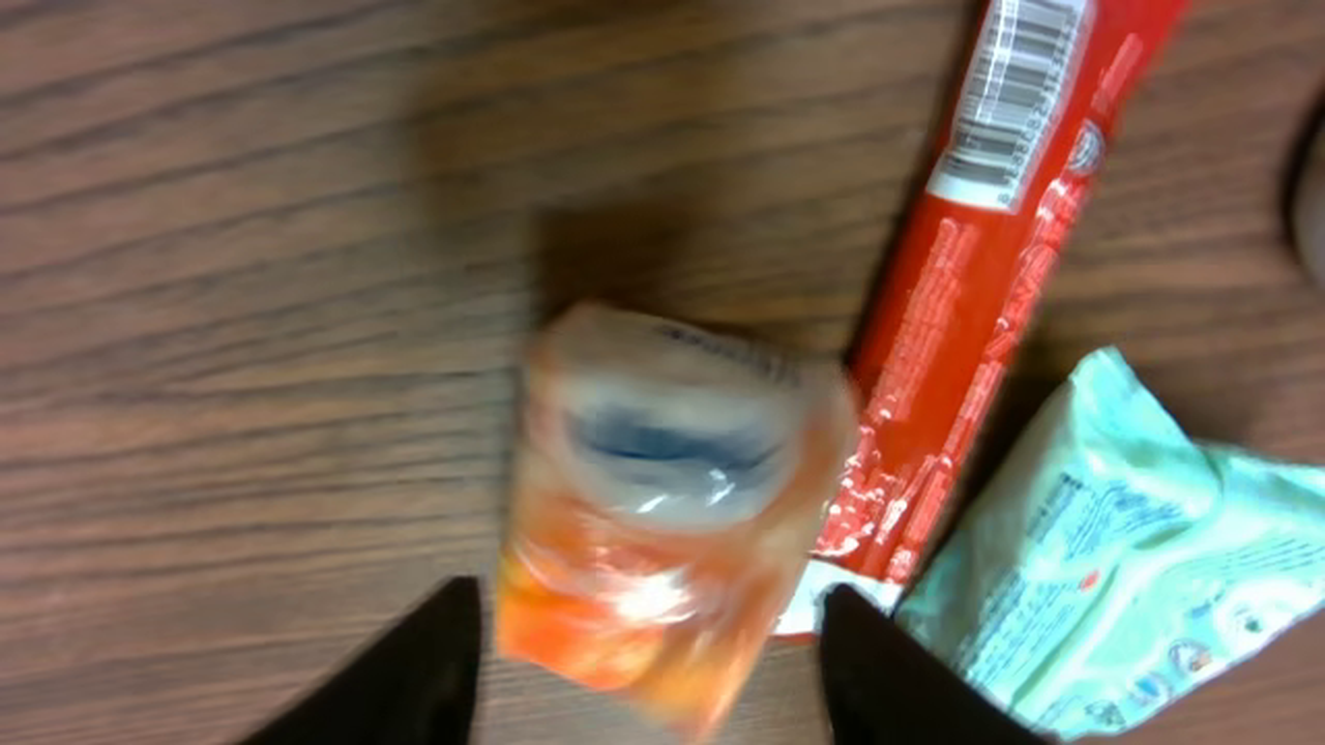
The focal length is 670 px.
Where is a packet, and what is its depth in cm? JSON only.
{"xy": [1129, 568], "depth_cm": 14.0}
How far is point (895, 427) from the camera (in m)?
0.133
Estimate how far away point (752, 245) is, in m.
0.121
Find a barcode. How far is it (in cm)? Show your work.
Pixel: (1009, 104)
Opposite edges: (965, 82), (1059, 114)
Apparent span = √((1059 - 965)² + (114 - 82)²) = 99 px
True span ≈ 1.5 cm
Depth = focal length · true span / apparent span = 670 · 1.5 / 99 = 10.2 cm
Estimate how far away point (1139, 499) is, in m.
0.126
